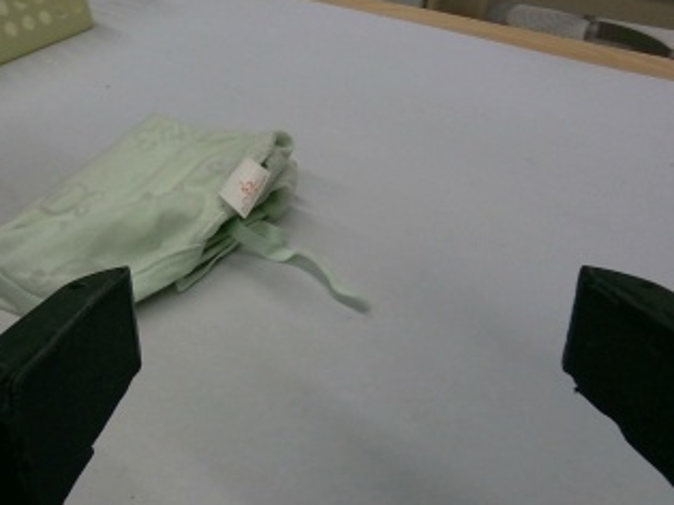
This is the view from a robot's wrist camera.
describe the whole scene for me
A folded light green fabric item lies on the left of a white surface, with its strap trailing toward the middle. Dark gripper fingers show at the left and right edges. A wooden edge runs along the top right, and part of a pale green container with round holes is in the top left corner.

Identify the one closer to the camera: the point at (446, 35) or the cloth at (133, 210).
the cloth at (133, 210)

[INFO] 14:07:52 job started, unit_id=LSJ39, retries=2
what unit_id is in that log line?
The unit_id is LSJ39.

Is the camera more than 4in away from the point at (84, 364)?
no

Camera distance of the point at (341, 58)? (Unit: inches)
approximately 13.9in

Report the depth value at the point at (240, 373). (Unit: inches)
approximately 6.6in

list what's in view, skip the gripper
A folded light green fabric item with a tag and a strap, a white surface, part of a pale green container with holes, and a wooden edge with some items behind it.

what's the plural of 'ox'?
The plural of 'ox' is 'oxen'.

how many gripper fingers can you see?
Two dark ones.

